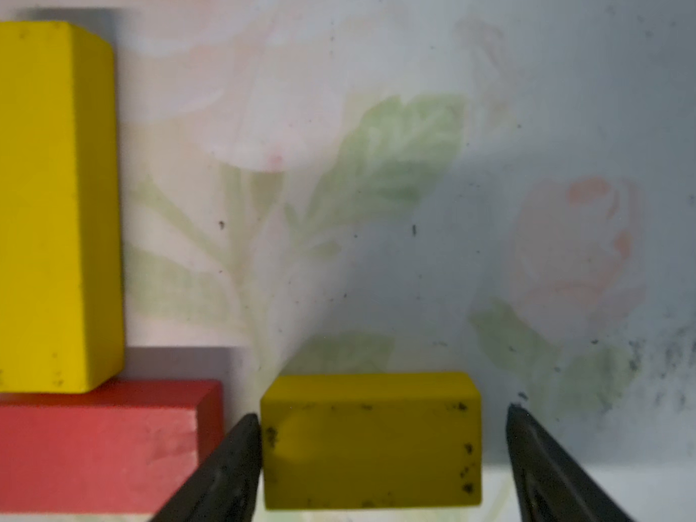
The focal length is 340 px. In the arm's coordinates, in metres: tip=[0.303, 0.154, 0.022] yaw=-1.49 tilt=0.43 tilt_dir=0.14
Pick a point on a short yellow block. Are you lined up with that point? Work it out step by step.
Short yellow block: pixel (372, 441)
Spot straight below the gripper: (375, 421)
Error right in the image ≈ 0.000 m
Error up in the image ≈ -0.001 m
Image right, in the arm's axes = (cos(yaw), sin(yaw)) = (cos(-1.49), sin(-1.49)) = (0.081, -0.997)
Image up, in the arm's axes = (-sin(yaw), cos(yaw)) = (0.997, 0.081)
Move = error right * image right + error up * image up = 0.000 * (0.081, -0.997) + (-0.001) * (0.997, 0.081) = (-0.001, 0.000) m
Target = tip + move = (0.303, 0.154) + (-0.001, 0.000) = (0.302, 0.154) m
Distance to move = sqrt((-0.001)^2 + 0.000^2) = 0.001 m
Lined up (within 0.02 m)? 0.001 < 0.02, so yes
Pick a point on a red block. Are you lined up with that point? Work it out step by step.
Red block: pixel (92, 446)
Spot straight below the gripper: (375, 421)
Error right in the image ≈ -0.077 m
Error up in the image ≈ -0.005 m
Image right, in the arm's axes = (cos(yaw), sin(yaw)) = (cos(-1.49), sin(-1.49)) = (0.081, -0.997)
Image up, in the arm's axes = (-sin(yaw), cos(yaw)) = (0.997, 0.081)
Move = error right * image right + error up * image up = -0.077 * (0.081, -0.997) + (-0.005) * (0.997, 0.081) = (-0.011, 0.076) m
Target = tip + move = (0.303, 0.154) + (-0.011, 0.076) = (0.292, 0.230) m
Distance to move = sqrt((-0.011)^2 + 0.076^2) = 0.077 m
Lined up (within 0.02 m)? 0.077 >= 0.02, so no
